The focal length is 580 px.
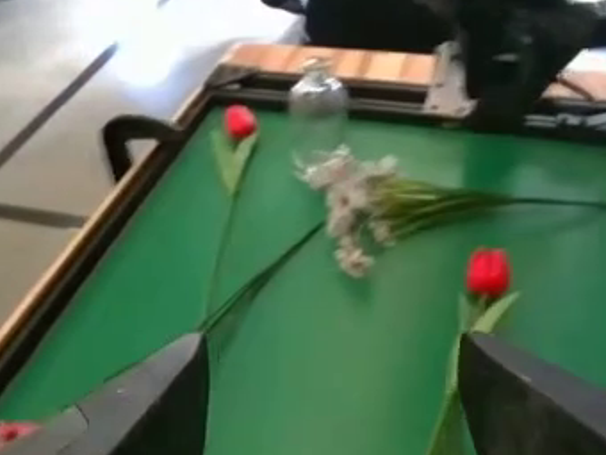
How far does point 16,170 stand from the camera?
2189mm

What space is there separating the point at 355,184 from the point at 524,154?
0.218 metres

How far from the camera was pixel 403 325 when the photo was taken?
1.621 feet

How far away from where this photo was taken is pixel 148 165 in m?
0.667

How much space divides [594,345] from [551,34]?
0.251 m

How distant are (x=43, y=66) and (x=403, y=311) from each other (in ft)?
9.308

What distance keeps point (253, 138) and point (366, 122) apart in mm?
142

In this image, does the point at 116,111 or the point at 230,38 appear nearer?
the point at 116,111

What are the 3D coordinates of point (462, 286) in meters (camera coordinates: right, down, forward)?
(0.143, 0.054, 0.524)

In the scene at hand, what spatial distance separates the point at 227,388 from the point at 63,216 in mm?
1703

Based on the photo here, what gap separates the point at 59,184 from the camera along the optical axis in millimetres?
2104

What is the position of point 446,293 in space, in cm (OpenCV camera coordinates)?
(12.8, 5.9, 51.9)

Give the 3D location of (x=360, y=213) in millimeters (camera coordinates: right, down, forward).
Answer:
(56, -13, 576)

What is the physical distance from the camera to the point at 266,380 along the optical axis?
46.0cm

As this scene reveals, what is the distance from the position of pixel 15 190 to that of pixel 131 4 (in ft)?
5.632

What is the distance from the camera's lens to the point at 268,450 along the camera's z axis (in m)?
0.415

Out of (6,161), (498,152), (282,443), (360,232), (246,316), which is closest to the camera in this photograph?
(282,443)

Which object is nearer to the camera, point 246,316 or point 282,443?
point 282,443

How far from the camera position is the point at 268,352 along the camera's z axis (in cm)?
48.0

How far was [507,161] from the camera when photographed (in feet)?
2.149

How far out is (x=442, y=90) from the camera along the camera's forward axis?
737 mm

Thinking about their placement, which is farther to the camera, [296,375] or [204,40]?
[204,40]

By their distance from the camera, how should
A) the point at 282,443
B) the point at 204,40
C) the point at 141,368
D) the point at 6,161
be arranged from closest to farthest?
the point at 141,368
the point at 282,443
the point at 6,161
the point at 204,40
